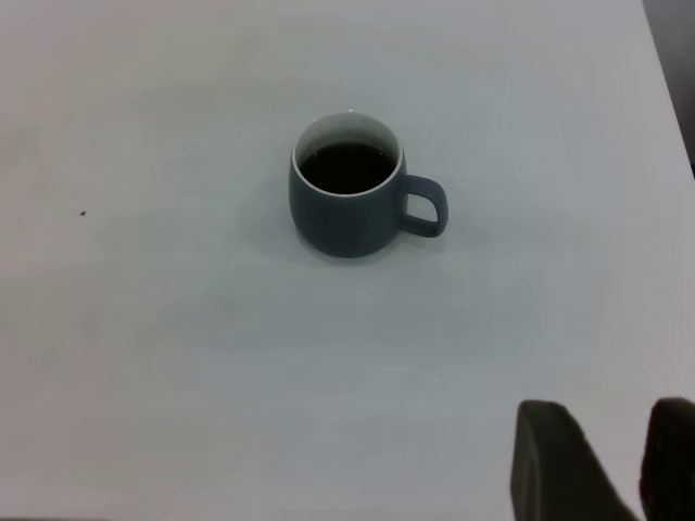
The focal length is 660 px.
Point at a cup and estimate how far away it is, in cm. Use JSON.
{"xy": [343, 225], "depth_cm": 49.2}
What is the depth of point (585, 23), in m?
0.684
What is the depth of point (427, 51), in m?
0.658
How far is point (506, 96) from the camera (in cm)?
63.1
